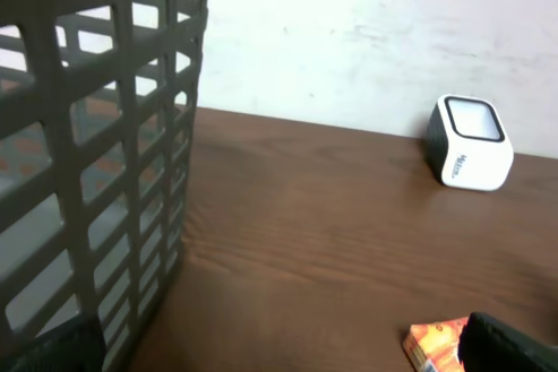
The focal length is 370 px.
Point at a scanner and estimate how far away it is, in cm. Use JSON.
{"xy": [470, 144], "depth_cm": 46.3}
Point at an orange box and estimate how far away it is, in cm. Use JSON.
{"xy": [443, 356], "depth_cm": 24.6}
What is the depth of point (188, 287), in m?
0.30
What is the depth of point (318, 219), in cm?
39.8
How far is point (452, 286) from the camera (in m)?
0.34
